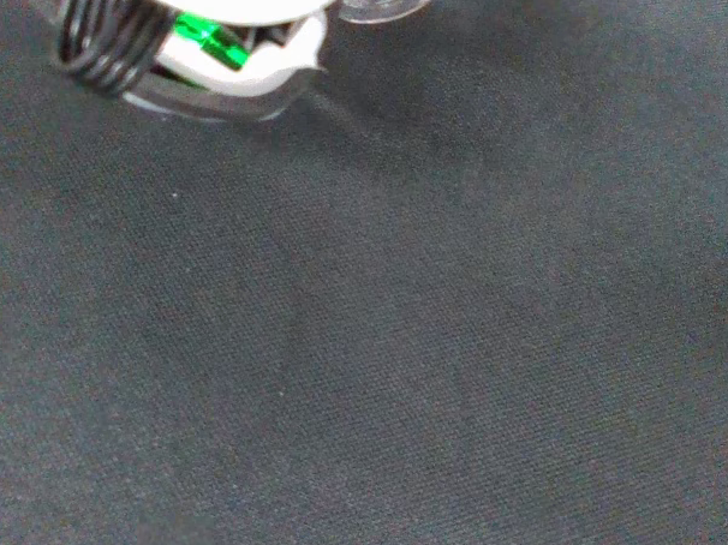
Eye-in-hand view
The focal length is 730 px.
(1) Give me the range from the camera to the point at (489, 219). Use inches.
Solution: 5.6
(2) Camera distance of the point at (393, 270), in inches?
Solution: 5.3
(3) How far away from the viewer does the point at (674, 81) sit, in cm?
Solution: 15.9
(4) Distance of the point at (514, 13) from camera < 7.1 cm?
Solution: No.
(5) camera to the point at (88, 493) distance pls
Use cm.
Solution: 11.6
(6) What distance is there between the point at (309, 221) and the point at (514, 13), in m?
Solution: 0.067
